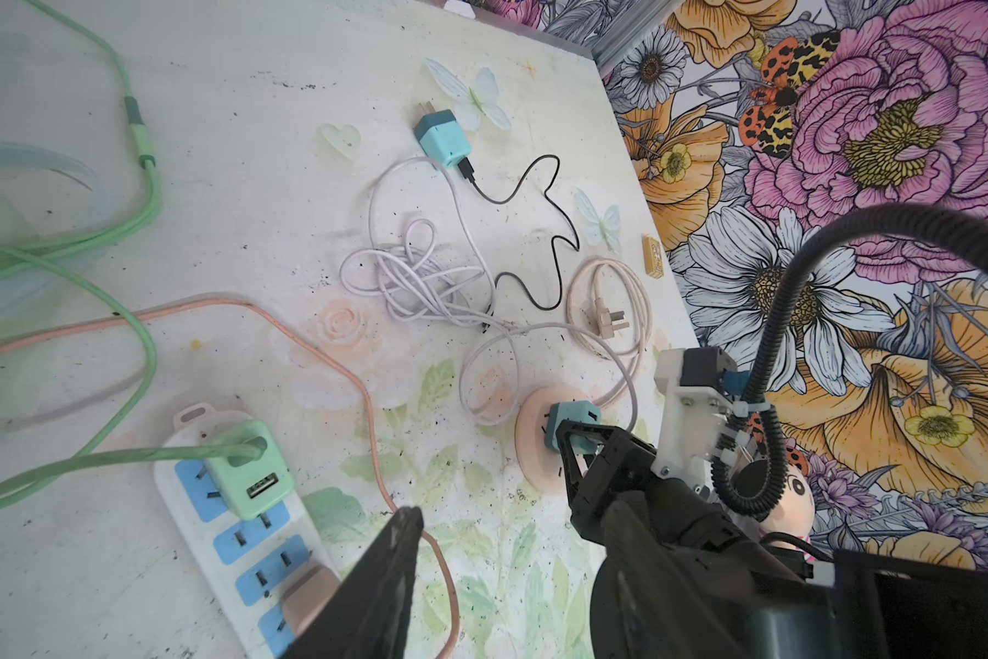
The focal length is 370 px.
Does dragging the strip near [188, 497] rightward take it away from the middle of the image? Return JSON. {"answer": "no"}
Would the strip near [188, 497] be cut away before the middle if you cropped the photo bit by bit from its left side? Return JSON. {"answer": "yes"}
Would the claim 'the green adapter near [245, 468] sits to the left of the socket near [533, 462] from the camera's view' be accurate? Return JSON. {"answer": "yes"}
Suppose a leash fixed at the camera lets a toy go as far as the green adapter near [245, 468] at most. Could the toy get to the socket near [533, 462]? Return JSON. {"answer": "no"}
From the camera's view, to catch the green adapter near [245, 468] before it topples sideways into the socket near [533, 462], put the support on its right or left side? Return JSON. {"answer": "right"}
